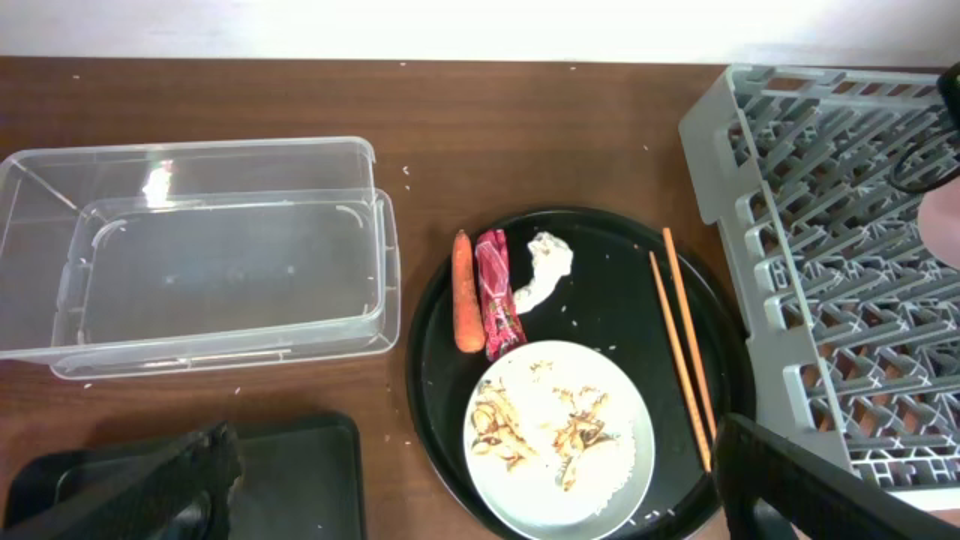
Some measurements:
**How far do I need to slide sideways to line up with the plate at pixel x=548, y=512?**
About 2.4 in right, I think.

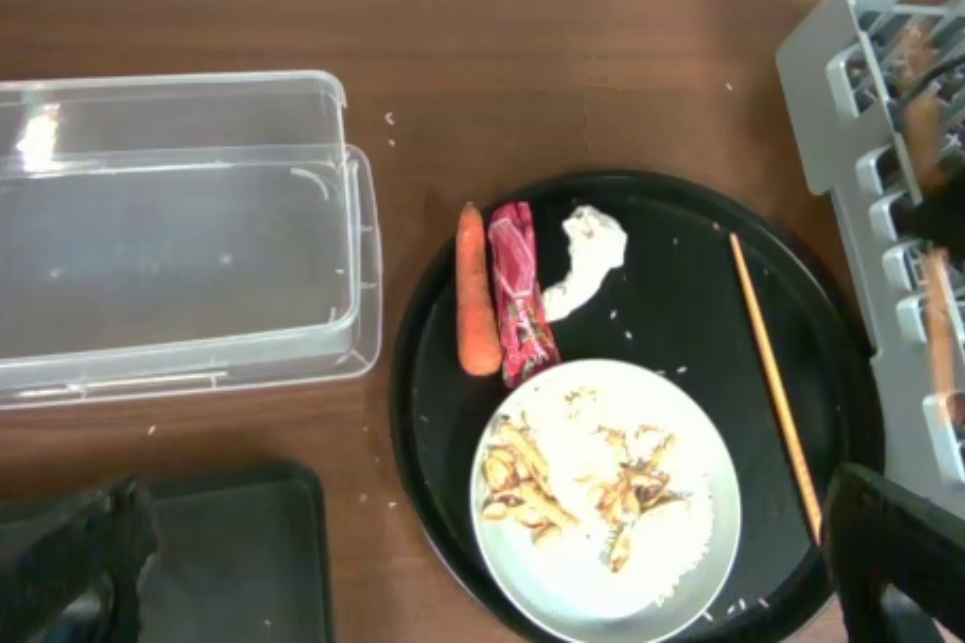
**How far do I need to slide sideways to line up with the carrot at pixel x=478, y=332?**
About 0.5 in left, I think.

